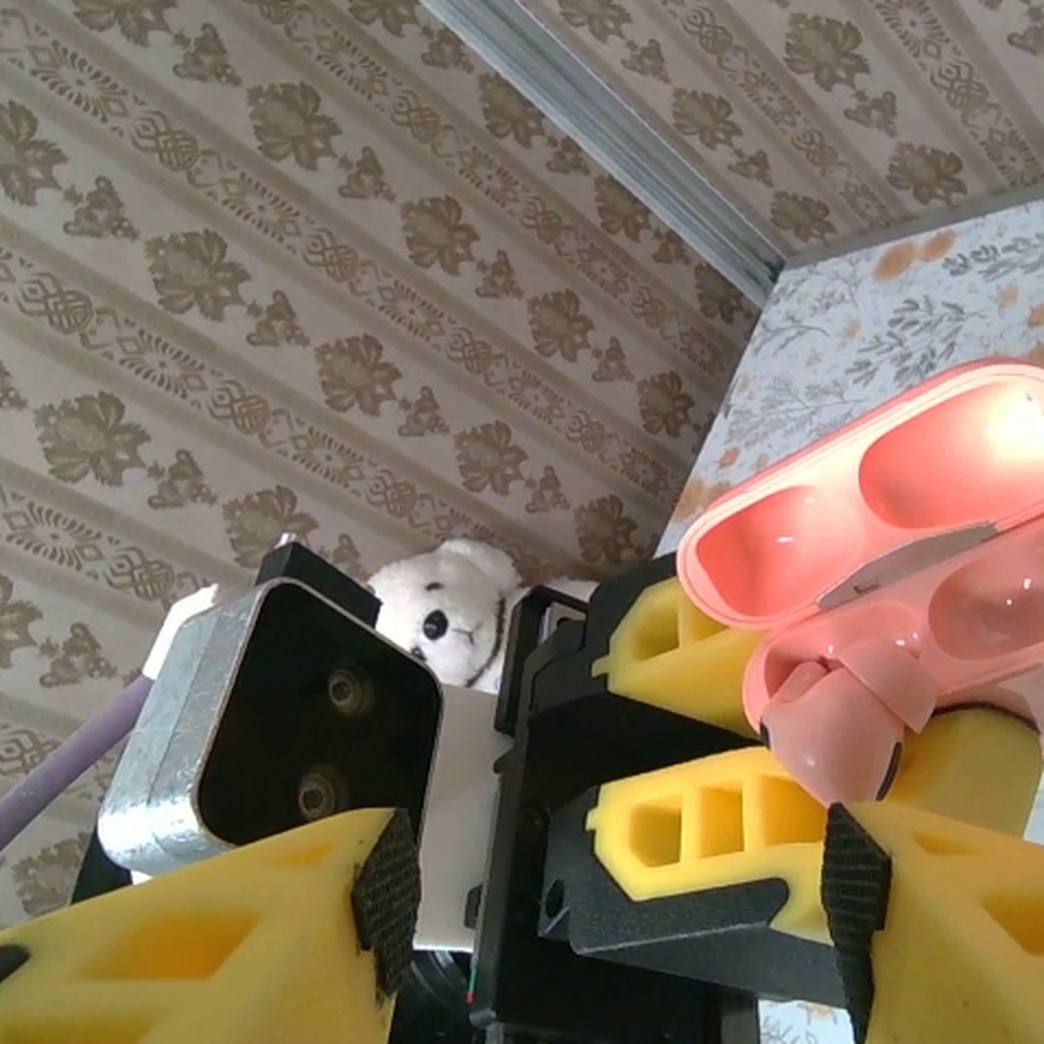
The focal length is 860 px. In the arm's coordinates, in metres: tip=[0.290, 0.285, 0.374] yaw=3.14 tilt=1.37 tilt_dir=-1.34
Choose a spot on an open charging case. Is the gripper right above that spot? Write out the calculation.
Open charging case: pixel (999, 619)
Spot straight below the gripper: (796, 916)
Error right in the picture ≈ 0.037 m
Error up in the picture ≈ 0.028 m
Picture right, in the arm's axes = (cos(yaw), sin(yaw)) = (cos(3.14), sin(3.14)) = (-1.000, 0.002)
Picture up, in the arm's axes = (-sin(yaw), cos(yaw)) = (-0.002, -1.000)
Move = error right · picture right + error up · picture up = 0.037 · (-1.000, 0.002) + 0.028 · (-0.002, -1.000) = (-0.037, -0.028) m
Goal = tip + move = (0.290, 0.285) + (-0.037, -0.028) = (0.253, 0.257) m
Length of the move = √((-0.037)² + (-0.028)²) = 0.046 m
Lined up (within 0.02 m)? 0.046 ≥ 0.02, so no
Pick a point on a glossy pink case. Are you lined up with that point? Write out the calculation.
Glossy pink case: pixel (955, 575)
Spot straight below the gripper: (796, 916)
Error right in the picture ≈ 0.036 m
Error up in the picture ≈ 0.034 m
Picture right, in the arm's axes = (cos(yaw), sin(yaw)) = (cos(3.14), sin(3.14)) = (-1.000, 0.002)
Picture up, in the arm's axes = (-sin(yaw), cos(yaw)) = (-0.002, -1.000)
Move = error right · picture right + error up · picture up = 0.036 · (-1.000, 0.002) + 0.034 · (-0.002, -1.000) = (-0.036, -0.034) m
Goal = tip + move = (0.290, 0.285) + (-0.036, -0.034) = (0.254, 0.251) m
Length of the move = √((-0.036)² + (-0.034)²) = 0.050 m
Lined up (within 0.02 m)? 0.050 ≥ 0.02, so no
